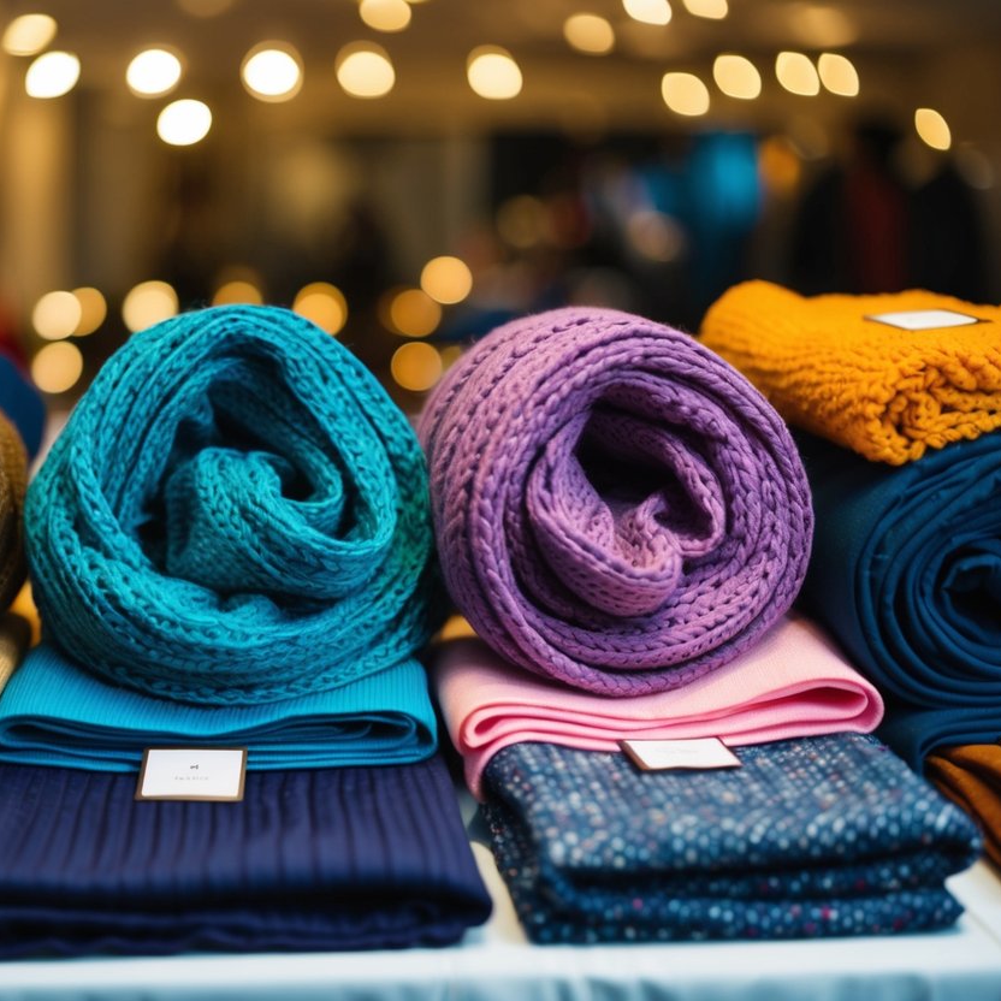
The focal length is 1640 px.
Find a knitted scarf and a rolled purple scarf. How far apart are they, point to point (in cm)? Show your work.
Knitted scarf: at (232, 514), depth ≈ 82.1 cm
Rolled purple scarf: at (614, 501), depth ≈ 87.6 cm
Difference across the image ≈ 20.0 cm
Depth difference = 87.6 - 82.1 = 5.5 cm
Straight-line distance = √(difference across the image² + depth difference²) = √(20.0² + 5.5²) = 20.7 cm
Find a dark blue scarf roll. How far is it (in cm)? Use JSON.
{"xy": [194, 864], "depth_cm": 73.3}
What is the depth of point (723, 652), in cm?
83.8
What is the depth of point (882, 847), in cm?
74.0
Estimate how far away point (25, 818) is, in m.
0.77
